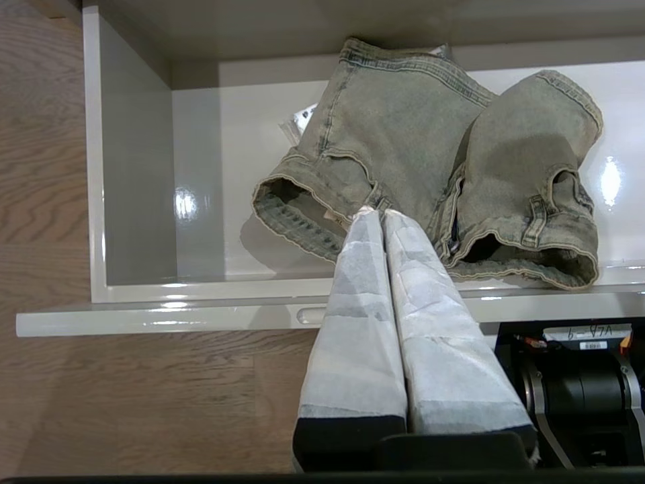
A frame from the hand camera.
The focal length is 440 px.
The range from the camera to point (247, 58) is 0.52 metres.
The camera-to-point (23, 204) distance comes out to 0.93 metres.
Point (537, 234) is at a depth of 0.31 metres.
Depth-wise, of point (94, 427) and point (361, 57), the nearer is point (361, 57).
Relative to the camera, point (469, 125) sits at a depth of 0.45 metres.
